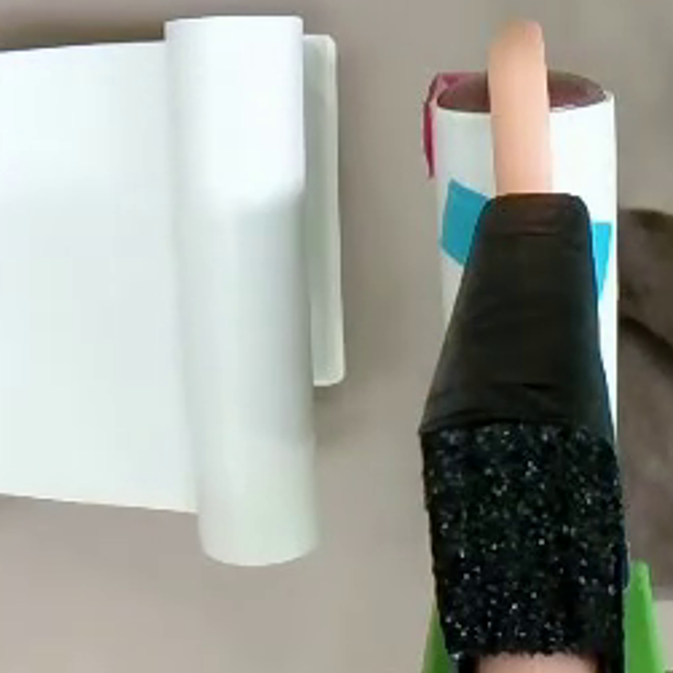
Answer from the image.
The roll near (239, 167): how wide in centimeters?
Approx. 2.5 centimetres
What's the depth to the roll near (239, 167) in centimeters?
Approx. 16.8 centimetres
